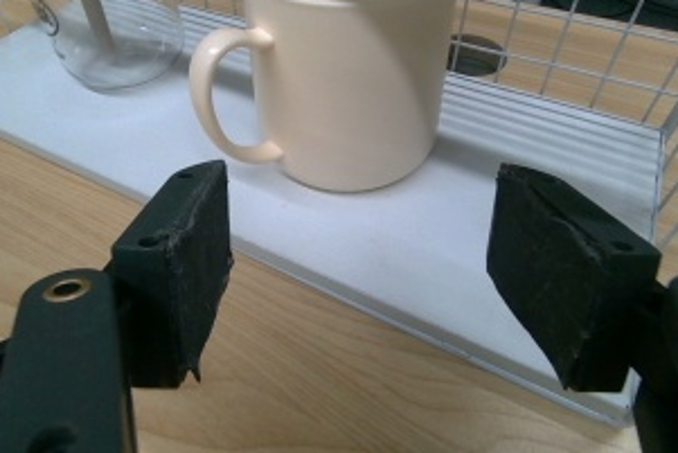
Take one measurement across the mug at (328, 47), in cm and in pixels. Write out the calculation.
Physical span ≈ 9.0 cm
Edge pixels: (213, 31), (445, 65)
Span in the image = √((445 - 213)² + (65 - 31)²) = 234 px
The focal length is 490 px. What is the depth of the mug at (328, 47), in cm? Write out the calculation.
Distance = focal length × physical span / span in the image = 490 × 9.0 / 234 = 18.8 cm
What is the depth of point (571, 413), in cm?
16.9
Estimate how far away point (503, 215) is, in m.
0.099
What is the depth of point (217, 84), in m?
0.278
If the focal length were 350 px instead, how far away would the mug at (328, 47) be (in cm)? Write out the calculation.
Distance = focal length × physical span / span in the image = 350 × 9.0 / 234 = 13.5 cm
